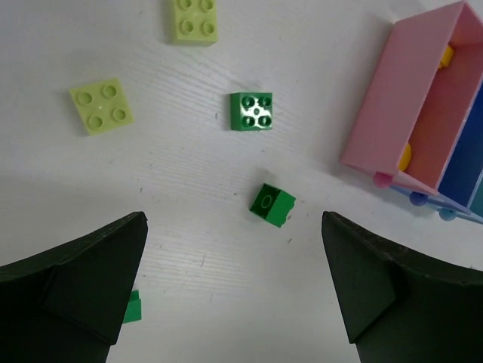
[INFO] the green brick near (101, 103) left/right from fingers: left by 8.9 cm
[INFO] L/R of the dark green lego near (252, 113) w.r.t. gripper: right
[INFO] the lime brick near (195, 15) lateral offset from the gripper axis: left by 2.9 cm
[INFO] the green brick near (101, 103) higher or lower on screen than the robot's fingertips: higher
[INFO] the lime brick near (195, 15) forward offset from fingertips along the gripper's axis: 14.7 cm
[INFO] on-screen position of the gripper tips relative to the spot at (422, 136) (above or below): below
